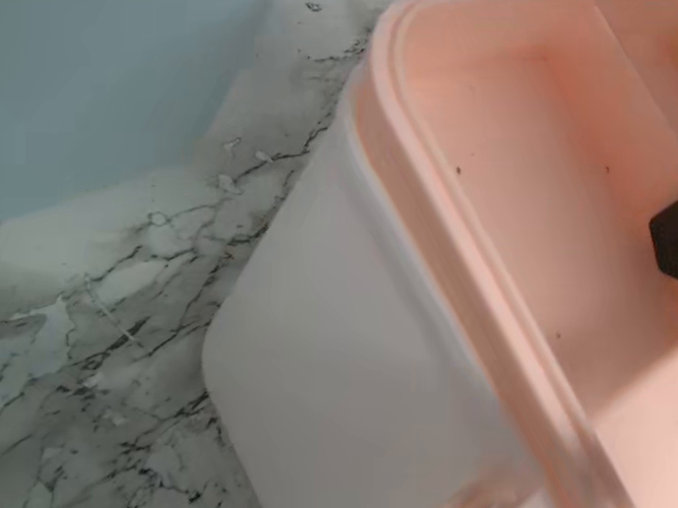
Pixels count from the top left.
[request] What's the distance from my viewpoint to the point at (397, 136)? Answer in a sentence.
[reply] The range from the camera to the point at (397, 136) is 130 mm.
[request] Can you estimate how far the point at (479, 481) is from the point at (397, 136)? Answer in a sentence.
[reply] Going straight from the point at (397, 136) to the point at (479, 481) covers 64 mm.
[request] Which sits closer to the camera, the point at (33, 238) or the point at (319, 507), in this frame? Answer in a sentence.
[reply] Looking at the point at (33, 238) and the point at (319, 507), the camera sits closer to the point at (319, 507).
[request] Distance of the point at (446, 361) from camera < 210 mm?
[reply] Yes
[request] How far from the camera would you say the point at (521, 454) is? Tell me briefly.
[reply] The depth of the point at (521, 454) is 124 mm.
